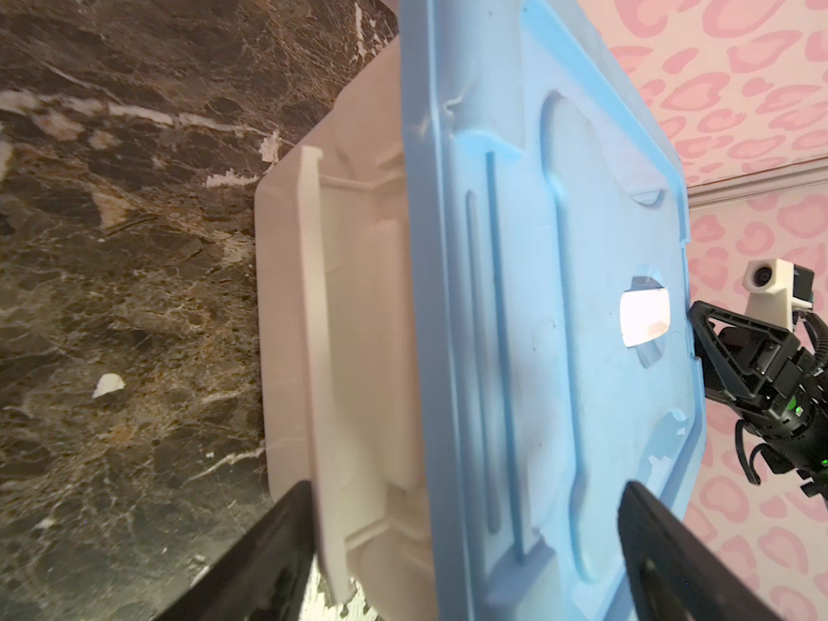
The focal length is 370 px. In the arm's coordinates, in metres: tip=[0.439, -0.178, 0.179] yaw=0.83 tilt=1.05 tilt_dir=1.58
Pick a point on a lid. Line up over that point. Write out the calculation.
Lid: at (551, 203)
Going straight down, the gripper lands at: (462, 505)
Error right in the picture: about 0.033 m
Error up in the picture: about 0.083 m
Picture right, in the arm's axes = (cos(yaw), sin(yaw)) = (cos(0.83), sin(0.83)) = (0.675, 0.738)
Picture up, in the arm's axes = (-sin(yaw), cos(yaw)) = (-0.738, 0.675)
Move = error right * picture right + error up * picture up = 0.033 * (0.675, 0.738) + 0.083 * (-0.738, 0.675) = (-0.039, 0.080) m
New position = tip + move = (0.439, -0.178) + (-0.039, 0.080) = (0.400, -0.098) m
Distance to move = sqrt((-0.039)^2 + 0.080^2) = 0.089 m
Lined up already (within 0.02 m)? 0.089 >= 0.02, so no
